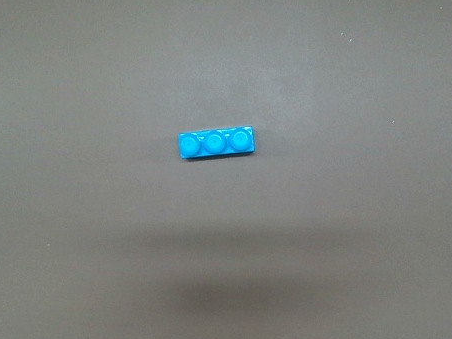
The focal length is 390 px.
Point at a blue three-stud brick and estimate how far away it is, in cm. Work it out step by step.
Location: (225, 141)
Edge pixels: (179, 146), (253, 139)
Size in the image = √((253 - 179)² + (146 - 139)²) = 74 px
Actual size ≈ 9.2 cm
Distance from the camera = focal length · actual size / size in the image = 390 · 9.2 / 74 = 48.5 cm
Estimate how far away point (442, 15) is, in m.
0.48
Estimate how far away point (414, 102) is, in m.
0.50
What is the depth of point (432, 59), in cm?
49.2
